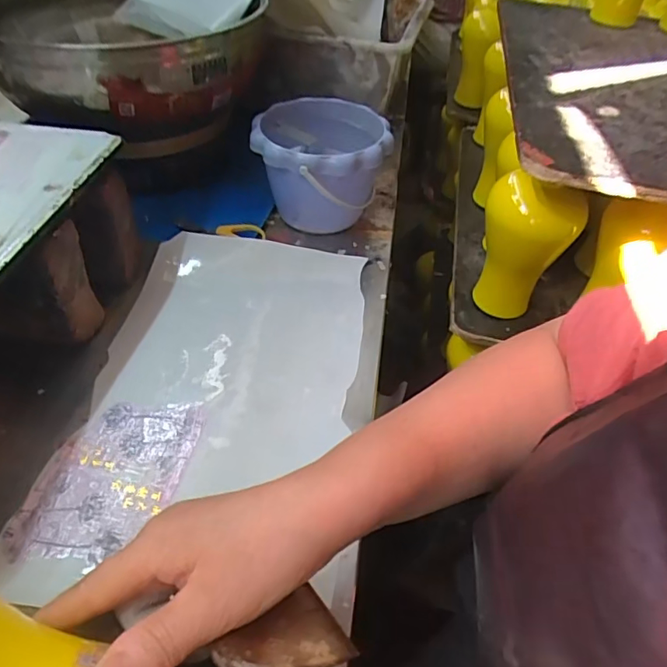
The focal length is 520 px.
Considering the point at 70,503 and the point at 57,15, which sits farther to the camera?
the point at 57,15

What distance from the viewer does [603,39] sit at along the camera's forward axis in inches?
30.03

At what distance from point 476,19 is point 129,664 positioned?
3.867 ft

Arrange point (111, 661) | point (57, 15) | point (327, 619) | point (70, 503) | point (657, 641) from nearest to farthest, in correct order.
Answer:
point (657, 641) → point (111, 661) → point (327, 619) → point (70, 503) → point (57, 15)

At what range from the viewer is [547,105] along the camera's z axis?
55.5cm

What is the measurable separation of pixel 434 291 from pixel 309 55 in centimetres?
61.4

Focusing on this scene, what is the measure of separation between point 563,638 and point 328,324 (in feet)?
1.19

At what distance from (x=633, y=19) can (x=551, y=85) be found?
368mm

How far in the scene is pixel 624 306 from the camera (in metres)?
0.29

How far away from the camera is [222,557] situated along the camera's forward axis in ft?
0.76

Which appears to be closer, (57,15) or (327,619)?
(327,619)

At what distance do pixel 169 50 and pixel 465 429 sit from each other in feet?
1.52

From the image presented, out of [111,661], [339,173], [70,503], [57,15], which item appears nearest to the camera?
[111,661]

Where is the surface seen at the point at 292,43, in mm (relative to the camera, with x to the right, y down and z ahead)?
(-58, -414, 738)

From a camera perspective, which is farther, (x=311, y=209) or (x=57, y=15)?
(x=57, y=15)

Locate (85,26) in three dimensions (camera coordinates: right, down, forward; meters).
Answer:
(-0.381, -0.474, 0.795)

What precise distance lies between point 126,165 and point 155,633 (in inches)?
21.29

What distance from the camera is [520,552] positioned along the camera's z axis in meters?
0.23

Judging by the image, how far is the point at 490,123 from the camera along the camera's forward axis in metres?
0.74

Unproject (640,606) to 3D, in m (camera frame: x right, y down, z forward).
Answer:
(0.105, 0.093, 0.176)

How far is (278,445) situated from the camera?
0.43 meters

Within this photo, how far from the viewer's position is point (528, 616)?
21.2 cm

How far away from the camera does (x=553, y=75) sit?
0.61 m
